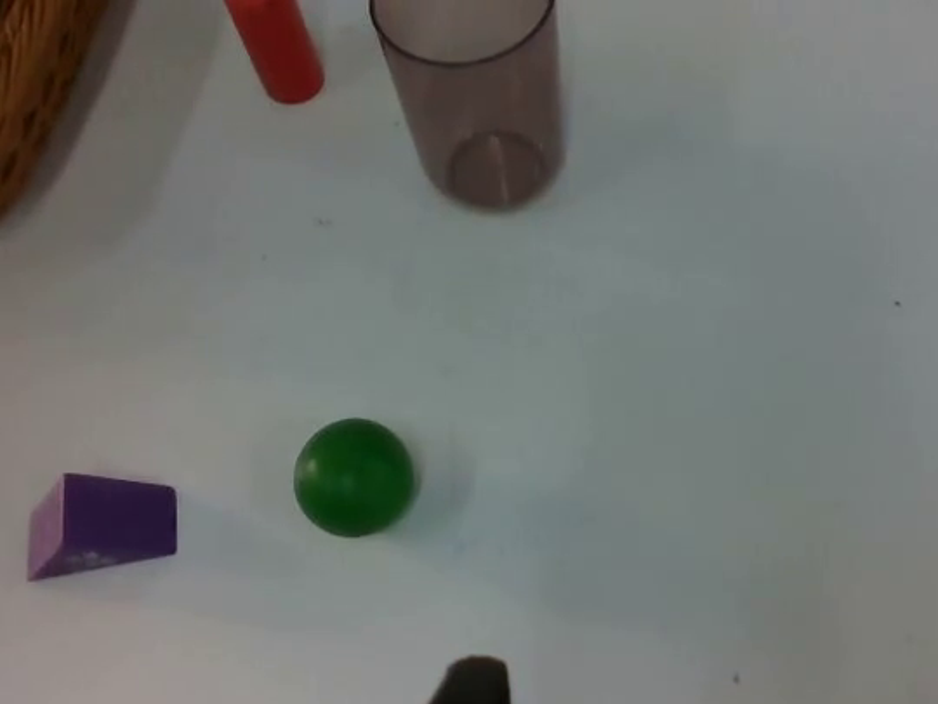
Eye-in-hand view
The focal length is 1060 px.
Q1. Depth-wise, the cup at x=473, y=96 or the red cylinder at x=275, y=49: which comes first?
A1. The cup is closer.

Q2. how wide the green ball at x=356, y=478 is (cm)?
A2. Around 4.4 centimeters, I'd say.

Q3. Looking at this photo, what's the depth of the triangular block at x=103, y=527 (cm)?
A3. Looks like 39.5 centimeters.

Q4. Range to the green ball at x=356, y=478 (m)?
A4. I'd estimate 0.383 meters.

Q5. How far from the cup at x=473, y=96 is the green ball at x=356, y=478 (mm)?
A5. Around 149 millimeters, point to point.

